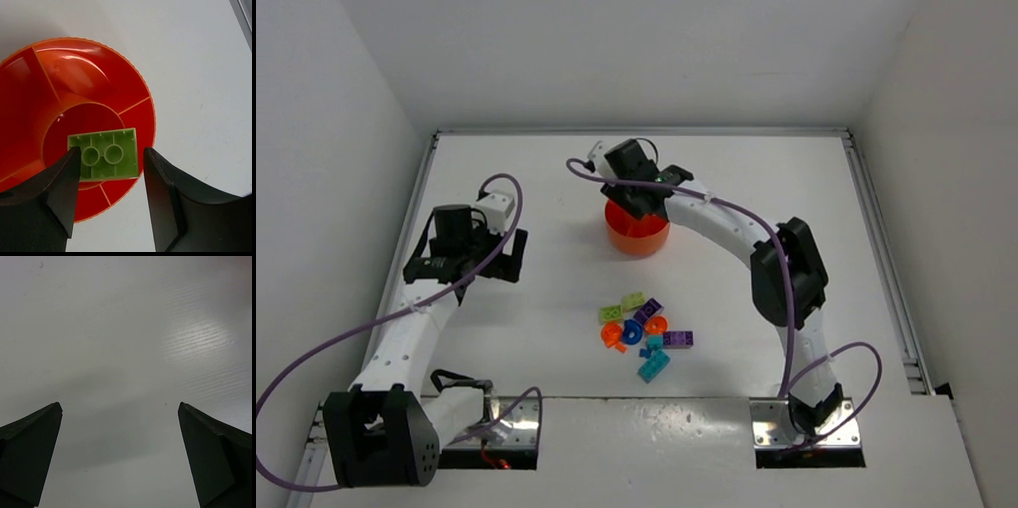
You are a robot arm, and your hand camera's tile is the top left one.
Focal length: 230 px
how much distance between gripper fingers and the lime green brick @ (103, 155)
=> 0.4in in a straight line.
